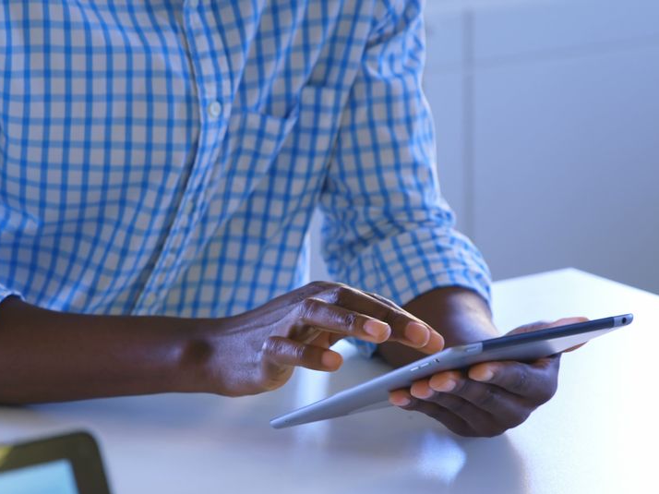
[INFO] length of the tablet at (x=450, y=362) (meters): 0.23
